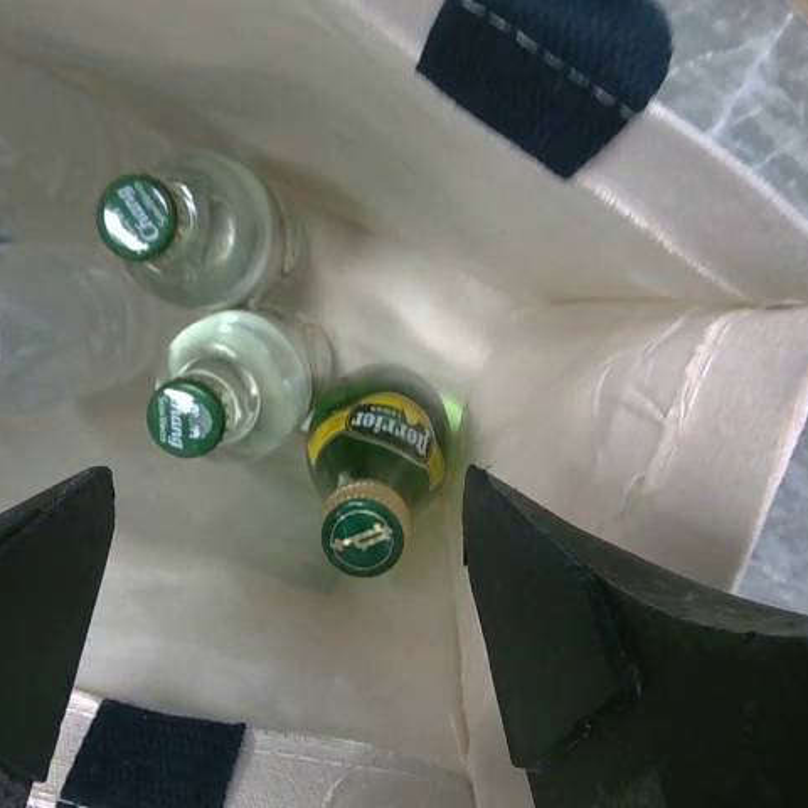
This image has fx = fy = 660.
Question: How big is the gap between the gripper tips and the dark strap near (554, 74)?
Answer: About 3.8 inches.

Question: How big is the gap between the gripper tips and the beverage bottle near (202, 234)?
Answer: About 4.9 inches.

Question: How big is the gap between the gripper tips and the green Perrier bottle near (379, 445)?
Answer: About 4.0 inches.

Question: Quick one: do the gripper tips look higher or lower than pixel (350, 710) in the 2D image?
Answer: Higher.

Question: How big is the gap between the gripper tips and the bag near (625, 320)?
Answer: About 4.4 inches.

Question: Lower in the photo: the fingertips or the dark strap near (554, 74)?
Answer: The fingertips.

